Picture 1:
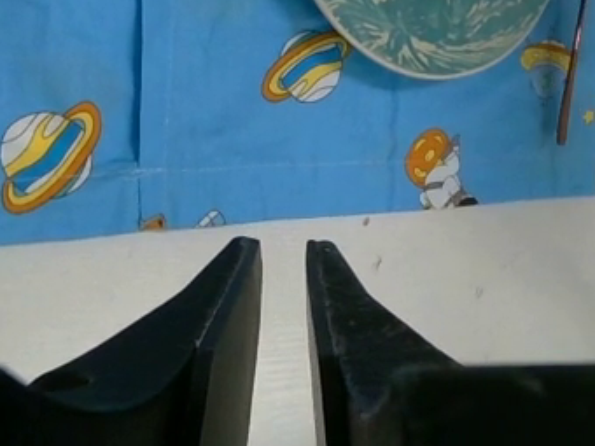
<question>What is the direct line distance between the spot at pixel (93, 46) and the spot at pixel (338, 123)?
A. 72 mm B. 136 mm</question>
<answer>B</answer>
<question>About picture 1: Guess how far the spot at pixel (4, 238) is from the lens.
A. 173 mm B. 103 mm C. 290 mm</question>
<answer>C</answer>
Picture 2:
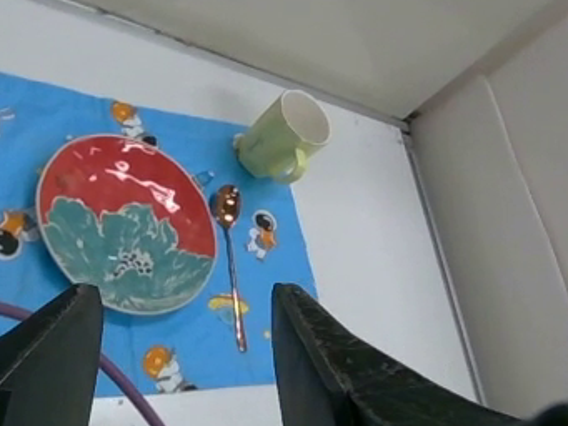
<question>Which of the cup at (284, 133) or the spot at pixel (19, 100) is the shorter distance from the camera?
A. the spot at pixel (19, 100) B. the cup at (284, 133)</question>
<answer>A</answer>
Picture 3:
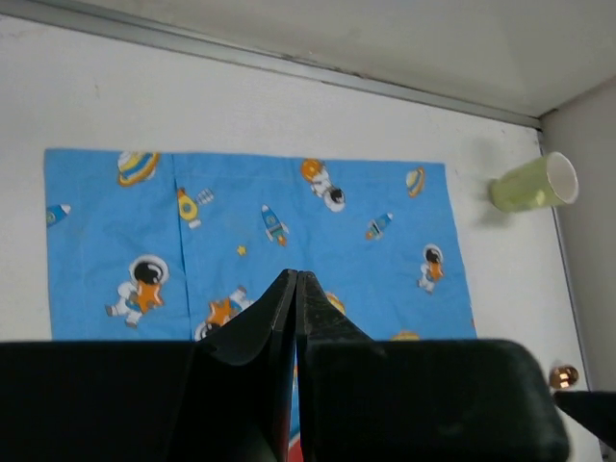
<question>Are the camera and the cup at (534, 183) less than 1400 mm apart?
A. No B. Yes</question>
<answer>B</answer>
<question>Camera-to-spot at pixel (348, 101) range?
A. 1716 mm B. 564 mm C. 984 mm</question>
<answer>B</answer>
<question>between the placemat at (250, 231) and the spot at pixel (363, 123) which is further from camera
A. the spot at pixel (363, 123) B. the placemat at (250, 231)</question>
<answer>A</answer>
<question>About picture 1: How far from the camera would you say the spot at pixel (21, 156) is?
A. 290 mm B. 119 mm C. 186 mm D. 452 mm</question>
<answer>A</answer>
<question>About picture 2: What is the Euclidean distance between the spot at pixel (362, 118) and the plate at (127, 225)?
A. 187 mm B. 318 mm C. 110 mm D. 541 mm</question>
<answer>D</answer>
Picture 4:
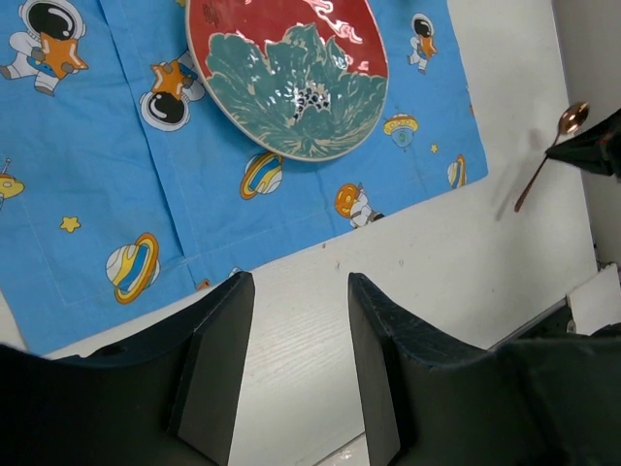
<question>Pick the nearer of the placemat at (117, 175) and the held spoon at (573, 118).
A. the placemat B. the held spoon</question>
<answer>A</answer>
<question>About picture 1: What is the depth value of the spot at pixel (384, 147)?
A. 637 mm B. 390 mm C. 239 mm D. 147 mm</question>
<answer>B</answer>
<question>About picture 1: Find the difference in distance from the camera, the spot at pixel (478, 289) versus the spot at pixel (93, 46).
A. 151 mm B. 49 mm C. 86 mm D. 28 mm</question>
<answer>A</answer>
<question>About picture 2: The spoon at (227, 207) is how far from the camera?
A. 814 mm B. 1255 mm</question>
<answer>A</answer>
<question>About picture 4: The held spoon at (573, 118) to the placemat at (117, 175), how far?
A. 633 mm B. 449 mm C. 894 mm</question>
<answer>A</answer>
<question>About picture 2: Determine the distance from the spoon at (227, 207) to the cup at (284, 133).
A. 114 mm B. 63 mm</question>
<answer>A</answer>
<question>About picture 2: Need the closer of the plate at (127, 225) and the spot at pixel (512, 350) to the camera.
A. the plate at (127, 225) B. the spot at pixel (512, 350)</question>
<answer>A</answer>
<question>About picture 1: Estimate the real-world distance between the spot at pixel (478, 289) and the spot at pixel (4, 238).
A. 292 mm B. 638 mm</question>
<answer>A</answer>
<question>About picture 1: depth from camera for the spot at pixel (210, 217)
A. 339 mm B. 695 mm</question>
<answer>A</answer>
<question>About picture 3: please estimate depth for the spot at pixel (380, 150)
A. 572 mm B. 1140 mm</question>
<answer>A</answer>
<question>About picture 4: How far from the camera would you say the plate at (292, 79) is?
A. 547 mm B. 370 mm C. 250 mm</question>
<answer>B</answer>
